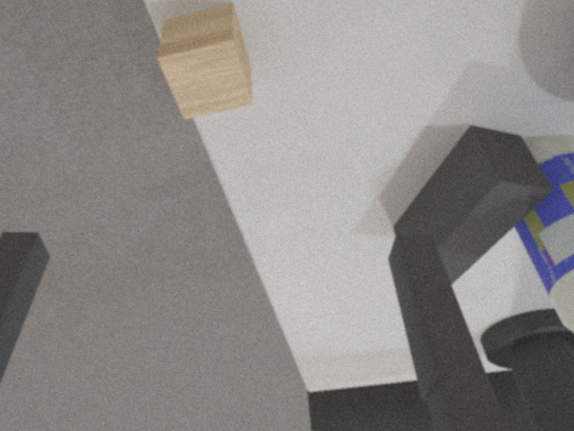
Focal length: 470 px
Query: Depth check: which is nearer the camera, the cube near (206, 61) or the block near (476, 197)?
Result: the cube
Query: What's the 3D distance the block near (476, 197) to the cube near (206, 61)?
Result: 15.3 centimetres
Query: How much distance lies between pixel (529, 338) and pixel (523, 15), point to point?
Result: 31.2 centimetres
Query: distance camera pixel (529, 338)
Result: 43.0 centimetres
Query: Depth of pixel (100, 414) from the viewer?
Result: 239.5 centimetres
